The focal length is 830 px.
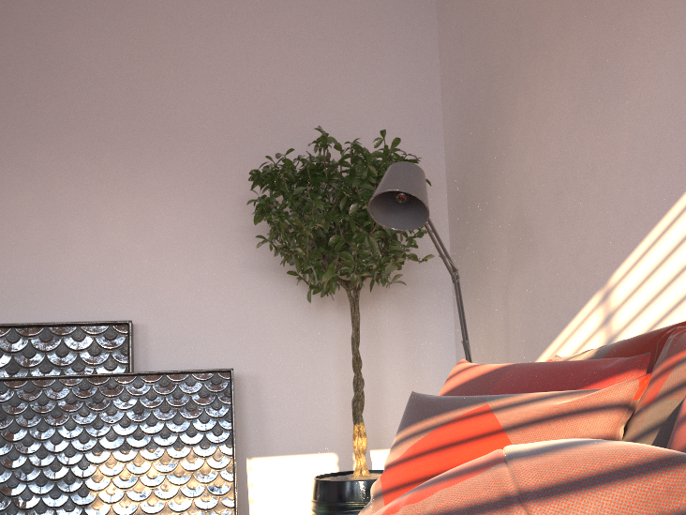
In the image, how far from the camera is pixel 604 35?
253 cm

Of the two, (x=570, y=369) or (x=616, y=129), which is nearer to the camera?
(x=570, y=369)

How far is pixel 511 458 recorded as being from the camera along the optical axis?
1.02 metres

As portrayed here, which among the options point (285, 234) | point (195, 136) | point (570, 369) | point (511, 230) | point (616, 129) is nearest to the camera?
point (570, 369)

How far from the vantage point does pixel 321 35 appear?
4.10m

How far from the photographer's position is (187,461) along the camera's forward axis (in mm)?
3463

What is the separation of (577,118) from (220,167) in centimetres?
180

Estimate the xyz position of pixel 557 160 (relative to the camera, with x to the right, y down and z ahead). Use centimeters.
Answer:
(74, -33, 286)

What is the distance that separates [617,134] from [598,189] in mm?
190

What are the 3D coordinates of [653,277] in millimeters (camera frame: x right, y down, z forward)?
(855, 54, 2253)

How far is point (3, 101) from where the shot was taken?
12.4 ft

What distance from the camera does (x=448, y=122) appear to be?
4052 millimetres

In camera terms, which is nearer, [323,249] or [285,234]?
[323,249]

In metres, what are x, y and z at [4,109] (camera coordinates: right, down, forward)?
(-1.50, -0.66, 3.78)

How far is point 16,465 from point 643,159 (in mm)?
2635

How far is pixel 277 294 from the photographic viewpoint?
3.86 metres

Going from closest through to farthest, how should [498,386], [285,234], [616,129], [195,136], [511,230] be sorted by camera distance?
[498,386] → [616,129] → [511,230] → [285,234] → [195,136]

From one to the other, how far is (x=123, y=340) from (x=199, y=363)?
348 millimetres

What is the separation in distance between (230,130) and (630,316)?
2.21 metres

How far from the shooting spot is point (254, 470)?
12.2 ft

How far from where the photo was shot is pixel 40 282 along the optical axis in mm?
3681

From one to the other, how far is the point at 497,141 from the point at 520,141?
0.25 meters

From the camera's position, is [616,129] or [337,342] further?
[337,342]
